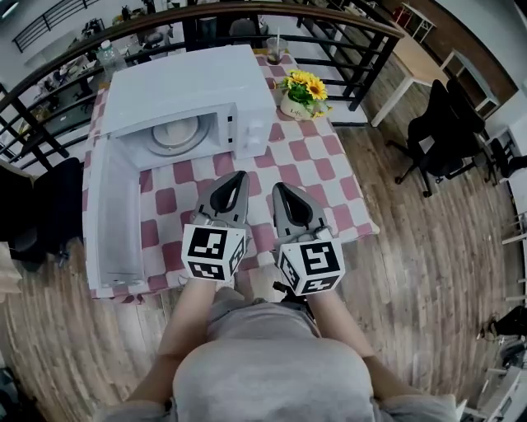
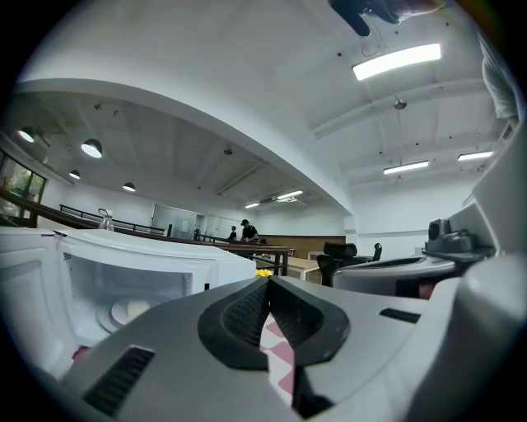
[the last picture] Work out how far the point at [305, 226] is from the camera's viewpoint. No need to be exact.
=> 4.8 meters
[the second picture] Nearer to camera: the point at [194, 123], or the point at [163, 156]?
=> the point at [194, 123]
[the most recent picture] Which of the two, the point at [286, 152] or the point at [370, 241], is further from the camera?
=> the point at [370, 241]
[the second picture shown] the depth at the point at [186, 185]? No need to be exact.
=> 4.5 meters
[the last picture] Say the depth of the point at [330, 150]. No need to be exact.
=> 2.6 meters
